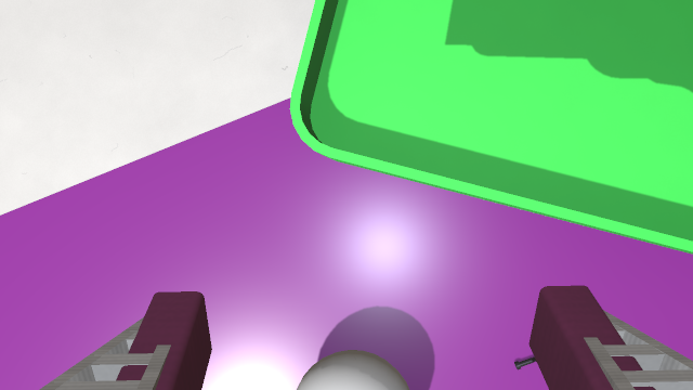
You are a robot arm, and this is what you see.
<question>How far is the tray at <513, 104> from where the picture was taken? Round it. Don't use digits.</question>
<answer>thirty-two centimetres</answer>
<question>Estimate how far from the lens the bolt at <524, 363> is. Round it. Don't use digits.</question>
<answer>thirty-two centimetres</answer>
<question>How far is point <533, 314> from me, looking through this camera? Round it. Don't use digits.</question>
<answer>thirty-two centimetres</answer>
